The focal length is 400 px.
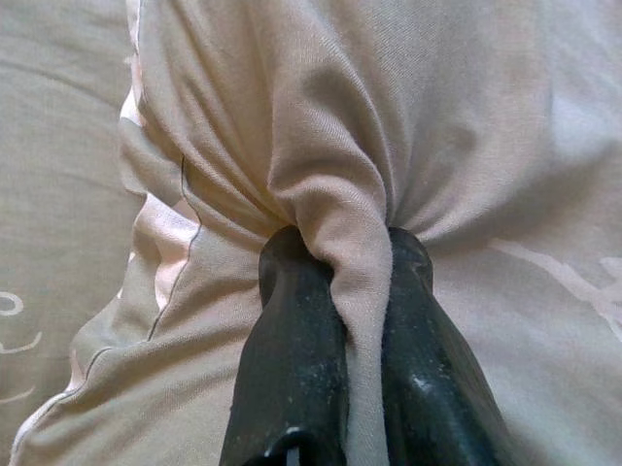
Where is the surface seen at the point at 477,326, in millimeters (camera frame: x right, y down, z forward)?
(41, 24, 98)

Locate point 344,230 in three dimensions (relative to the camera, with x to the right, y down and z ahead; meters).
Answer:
(0.005, 0.000, 0.069)

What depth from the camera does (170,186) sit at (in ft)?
0.365

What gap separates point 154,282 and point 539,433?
10.7 centimetres

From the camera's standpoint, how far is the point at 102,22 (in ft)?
0.436

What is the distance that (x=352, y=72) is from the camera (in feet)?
0.218

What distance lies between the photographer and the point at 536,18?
9.0cm

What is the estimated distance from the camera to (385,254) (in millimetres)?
67

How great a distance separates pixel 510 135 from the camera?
0.292 ft

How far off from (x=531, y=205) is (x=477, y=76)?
0.034m

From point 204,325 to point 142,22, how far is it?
8.4 centimetres

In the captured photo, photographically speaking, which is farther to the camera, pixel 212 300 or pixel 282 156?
pixel 212 300

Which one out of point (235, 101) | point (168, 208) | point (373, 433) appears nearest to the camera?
point (373, 433)

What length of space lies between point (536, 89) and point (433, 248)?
0.044m

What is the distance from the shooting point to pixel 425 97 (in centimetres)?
7.9

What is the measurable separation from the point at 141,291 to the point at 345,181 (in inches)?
2.98

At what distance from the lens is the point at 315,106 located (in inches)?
2.65

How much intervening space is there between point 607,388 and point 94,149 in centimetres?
15.9

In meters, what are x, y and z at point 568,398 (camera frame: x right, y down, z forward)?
(0.062, 0.041, 0.095)

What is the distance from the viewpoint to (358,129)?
2.81 inches

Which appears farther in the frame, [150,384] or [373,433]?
[150,384]

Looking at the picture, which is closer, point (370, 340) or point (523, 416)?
point (370, 340)

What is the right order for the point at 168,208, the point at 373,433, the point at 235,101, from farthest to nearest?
the point at 168,208 → the point at 235,101 → the point at 373,433
